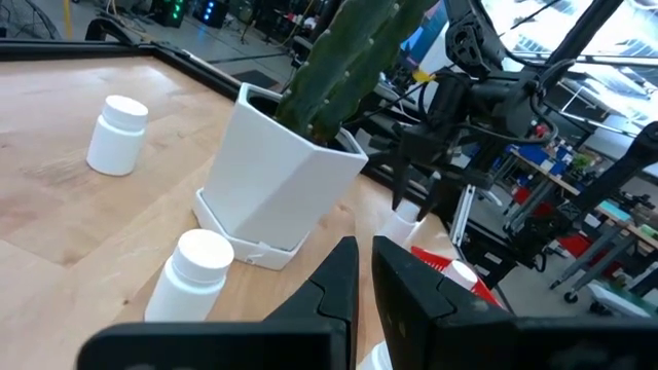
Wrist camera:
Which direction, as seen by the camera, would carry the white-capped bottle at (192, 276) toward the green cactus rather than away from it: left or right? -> right
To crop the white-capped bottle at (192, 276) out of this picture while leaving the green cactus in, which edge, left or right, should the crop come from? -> left
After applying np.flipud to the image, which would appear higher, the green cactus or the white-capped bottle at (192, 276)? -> the white-capped bottle
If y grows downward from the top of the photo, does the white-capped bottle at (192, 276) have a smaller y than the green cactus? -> no
